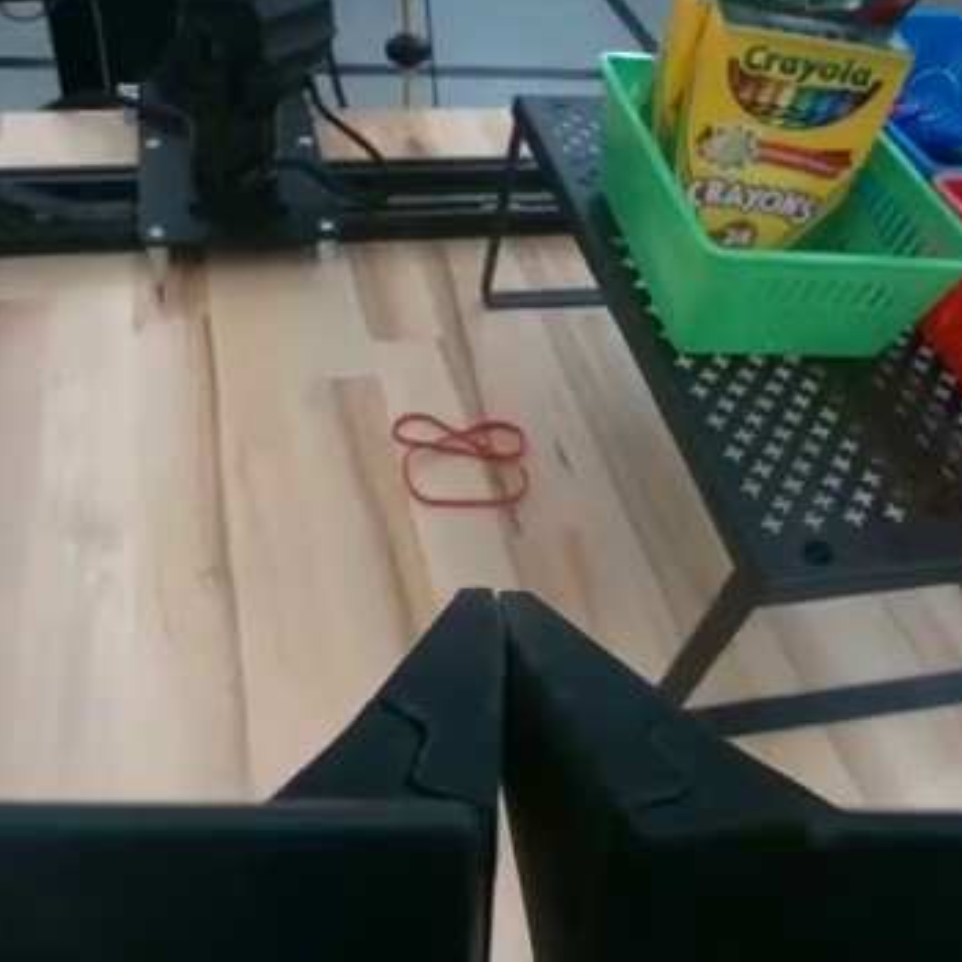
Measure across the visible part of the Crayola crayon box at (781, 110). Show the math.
True size ≈ 8.8 cm
Endpoints: (655, 89), (880, 127)
Apparent size = sqrt((880 - 655)^2 + (127 - 89)^2) = 228 px
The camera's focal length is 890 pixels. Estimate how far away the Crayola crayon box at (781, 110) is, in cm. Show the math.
Depth = focal length * true size / apparent size = 890 * 8.8 / 228 = 34.4 cm
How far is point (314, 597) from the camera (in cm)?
41.8
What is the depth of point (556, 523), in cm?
46.4
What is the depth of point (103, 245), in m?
0.568
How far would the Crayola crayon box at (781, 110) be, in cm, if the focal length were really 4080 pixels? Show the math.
Depth = focal length * true size / apparent size = 4080 * 8.8 / 228 = 157.5 cm
